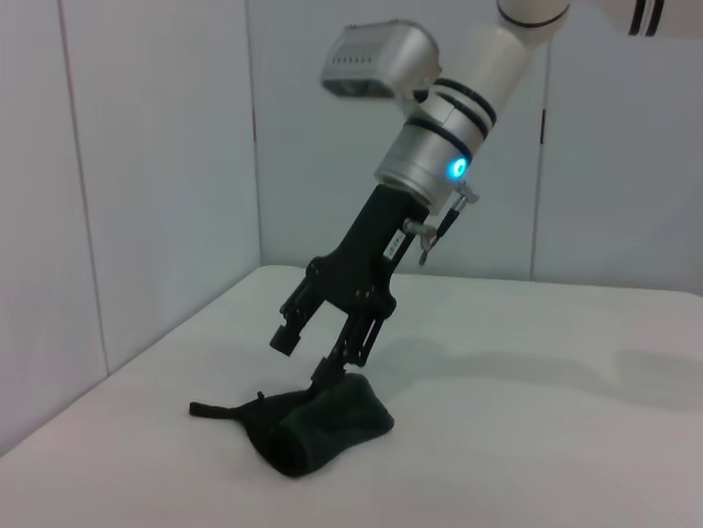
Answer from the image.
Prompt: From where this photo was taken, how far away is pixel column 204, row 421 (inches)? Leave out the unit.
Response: 22.6

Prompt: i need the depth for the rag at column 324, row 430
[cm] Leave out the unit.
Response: 52.0

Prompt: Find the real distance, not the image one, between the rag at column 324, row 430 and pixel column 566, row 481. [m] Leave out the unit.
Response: 0.181

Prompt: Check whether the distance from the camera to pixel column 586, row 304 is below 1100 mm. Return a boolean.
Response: true

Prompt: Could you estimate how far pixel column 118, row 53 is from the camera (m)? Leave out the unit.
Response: 0.635

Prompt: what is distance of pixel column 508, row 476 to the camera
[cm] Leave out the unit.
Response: 49.5

